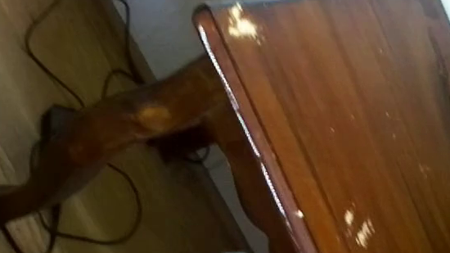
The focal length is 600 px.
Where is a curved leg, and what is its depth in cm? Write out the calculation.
Position in the image: (159, 109)
Edges: (77, 113), (106, 162)
Span in the image = √((106 − 77)² + (162 − 113)²) = 57 px
Real span ≈ 4.6 cm
Distance = focal length × real span / span in the image = 600 × 4.6 / 57 = 48.4 cm
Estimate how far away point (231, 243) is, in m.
0.95
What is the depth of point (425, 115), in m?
0.57
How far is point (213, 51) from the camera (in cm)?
38.9
